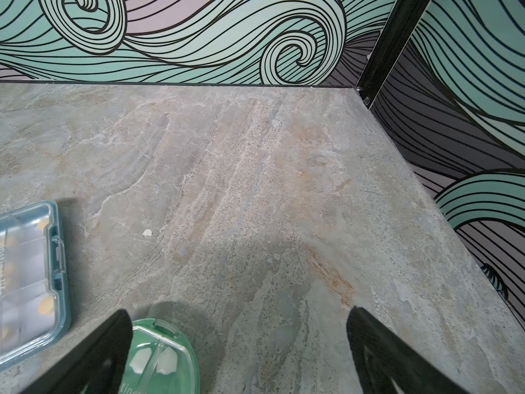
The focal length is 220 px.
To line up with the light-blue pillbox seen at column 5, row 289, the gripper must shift left.
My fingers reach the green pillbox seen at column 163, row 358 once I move forty-seven millimetres to the left, sixty-five millimetres down and twenty-one millimetres forward.
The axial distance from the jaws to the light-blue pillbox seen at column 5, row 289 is fifty-eight millimetres.
